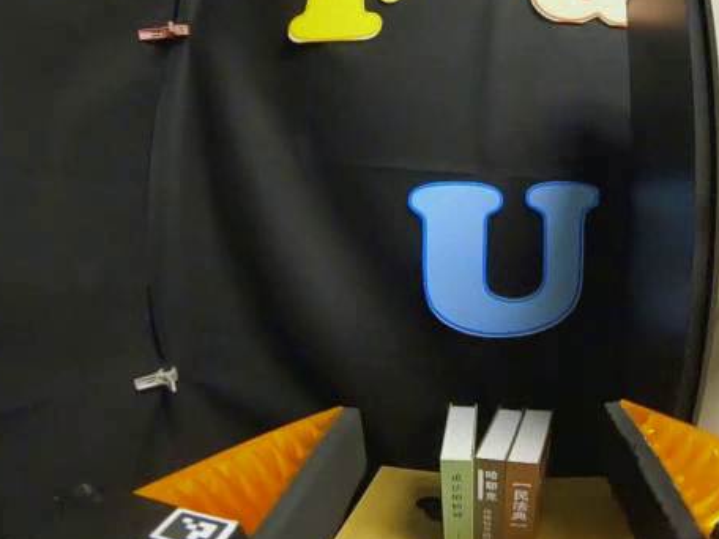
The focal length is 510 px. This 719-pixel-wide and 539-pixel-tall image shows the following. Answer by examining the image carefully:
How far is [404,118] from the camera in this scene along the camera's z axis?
826 mm

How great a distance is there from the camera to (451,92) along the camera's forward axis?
31.59 inches

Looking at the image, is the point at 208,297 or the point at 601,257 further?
the point at 208,297

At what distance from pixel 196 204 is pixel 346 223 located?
0.28m

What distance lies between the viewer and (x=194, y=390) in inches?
37.21

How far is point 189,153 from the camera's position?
87.1 cm

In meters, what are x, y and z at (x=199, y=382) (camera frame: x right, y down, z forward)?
(-0.322, 0.259, 0.946)

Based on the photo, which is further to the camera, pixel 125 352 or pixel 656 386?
pixel 125 352

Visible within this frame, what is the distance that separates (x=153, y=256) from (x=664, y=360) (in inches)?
32.35

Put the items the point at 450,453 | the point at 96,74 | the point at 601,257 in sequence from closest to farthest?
the point at 450,453
the point at 96,74
the point at 601,257

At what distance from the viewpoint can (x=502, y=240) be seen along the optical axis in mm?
839

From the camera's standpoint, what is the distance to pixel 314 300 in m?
0.91

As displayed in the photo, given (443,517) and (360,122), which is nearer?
(443,517)

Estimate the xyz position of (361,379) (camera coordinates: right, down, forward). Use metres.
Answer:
(-0.003, 0.238, 0.946)

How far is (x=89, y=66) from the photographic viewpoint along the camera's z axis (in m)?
0.66

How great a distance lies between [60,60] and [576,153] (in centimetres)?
85.9

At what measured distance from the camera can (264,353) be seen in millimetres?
953

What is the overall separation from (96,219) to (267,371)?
44.1cm

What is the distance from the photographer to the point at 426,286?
88.1 centimetres

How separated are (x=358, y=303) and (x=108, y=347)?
18.03 inches

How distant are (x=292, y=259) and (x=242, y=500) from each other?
0.79m

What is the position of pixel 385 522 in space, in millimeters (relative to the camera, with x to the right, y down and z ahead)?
(14, 523, 809)

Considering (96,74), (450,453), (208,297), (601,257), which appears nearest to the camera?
(450,453)
